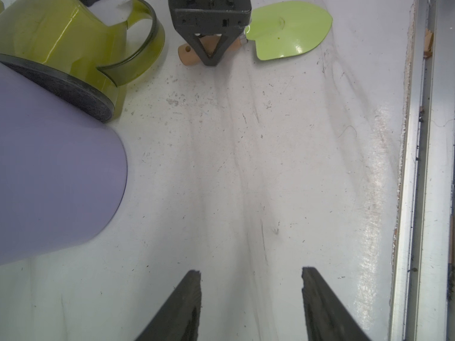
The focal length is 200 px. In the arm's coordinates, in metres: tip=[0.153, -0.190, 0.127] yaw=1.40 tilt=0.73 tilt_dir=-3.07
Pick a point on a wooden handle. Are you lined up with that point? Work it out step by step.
Wooden handle: at (189, 58)
Where the gripper would land if it went straight down: (266, 243)
Offset right in the picture ≈ -0.085 m
Offset up in the picture ≈ 0.204 m
Picture right, in the arm's axes = (cos(yaw), sin(yaw)) = (cos(1.40), sin(1.40)) = (0.170, 0.985)
Picture up, in the arm's axes = (-sin(yaw), cos(yaw)) = (-0.985, 0.170)
Move = offset right × picture right + offset up × picture up = -0.085 × (0.170, 0.985) + 0.204 × (-0.985, 0.170) = (-0.215, -0.049) m
Target = tip + move = (0.153, -0.190) + (-0.215, -0.049) = (-0.062, -0.239) m
Distance to move = √((-0.215)² + (-0.049)²) = 0.221 m
Lined up (within 0.02 m)? 0.221 ≥ 0.02, so no
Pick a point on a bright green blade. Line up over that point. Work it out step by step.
Bright green blade: at (288, 28)
Where the gripper would land if it went straight down: (266, 243)
Offset right in the picture ≈ 0.036 m
Offset up in the picture ≈ 0.227 m
Picture right, in the arm's axes = (cos(yaw), sin(yaw)) = (cos(1.40), sin(1.40)) = (0.170, 0.985)
Picture up, in the arm's axes = (-sin(yaw), cos(yaw)) = (-0.985, 0.170)
Move = offset right × picture right + offset up × picture up = 0.036 × (0.170, 0.985) + 0.227 × (-0.985, 0.170) = (-0.217, 0.074) m
Target = tip + move = (0.153, -0.190) + (-0.217, 0.074) = (-0.064, -0.116) m
Distance to move = √((-0.217)² + 0.074²) = 0.229 m
Lined up before moving (within 0.02 m)? 0.229 ≥ 0.02, so no
